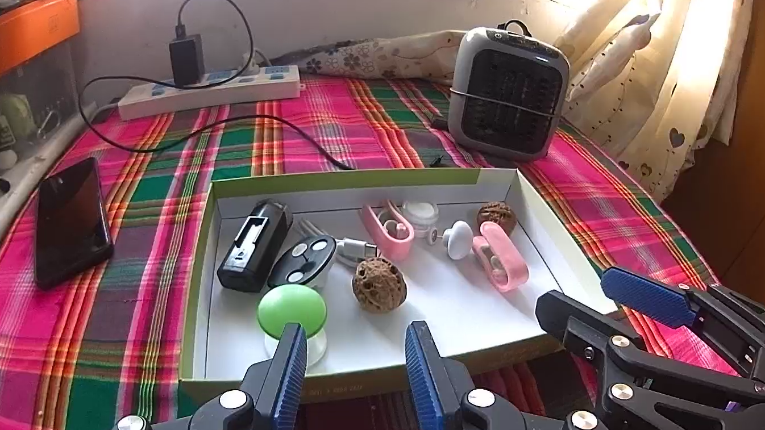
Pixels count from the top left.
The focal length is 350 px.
Operator: In Hebrew reading order, which of the black charger or the phone would be read last?
Robot: the phone
Operator: With x set to the phone's center column, would img[:, x:] contain the black fob's center?
Robot: yes
Operator: Which way should the gripper drift, left or right, to bump into the black charger?
Robot: left
Operator: Trimming one side off the image so that the plaid cloth at column 71, row 368 stays in, which side goes, the right or left?
Robot: right
